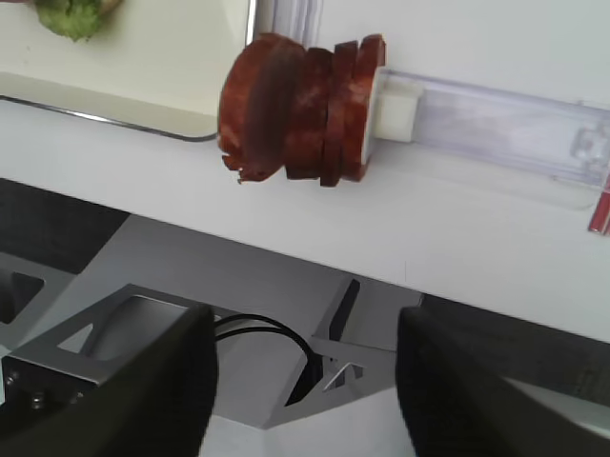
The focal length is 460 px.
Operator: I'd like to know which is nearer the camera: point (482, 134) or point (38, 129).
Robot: Of point (38, 129) and point (482, 134), the one nearer the lens is point (482, 134).
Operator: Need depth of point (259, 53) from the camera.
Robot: Relative to the camera, point (259, 53) sits at a depth of 19.0 cm.
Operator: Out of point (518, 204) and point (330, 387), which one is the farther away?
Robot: Between point (518, 204) and point (330, 387), the object deeper in the scene is point (330, 387).
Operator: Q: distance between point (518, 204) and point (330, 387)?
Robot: The actual distance between point (518, 204) and point (330, 387) is close to 20.6 cm.
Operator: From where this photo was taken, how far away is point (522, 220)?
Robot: Measured from the camera, point (522, 220) is 24.0 cm away.
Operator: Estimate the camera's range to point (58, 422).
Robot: From where the picture was taken, point (58, 422) is about 6.9 cm away.
